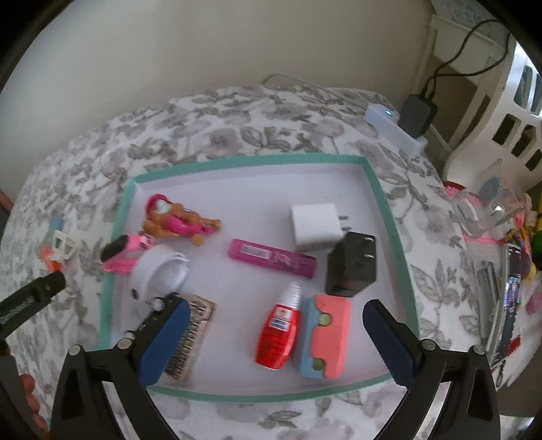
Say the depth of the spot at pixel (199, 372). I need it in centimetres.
14.9
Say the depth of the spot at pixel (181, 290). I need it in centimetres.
18.0
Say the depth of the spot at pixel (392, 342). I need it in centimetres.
7.1
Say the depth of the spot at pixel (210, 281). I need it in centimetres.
18.4
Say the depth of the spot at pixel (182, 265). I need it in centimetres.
18.0
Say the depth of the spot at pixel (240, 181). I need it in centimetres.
23.2
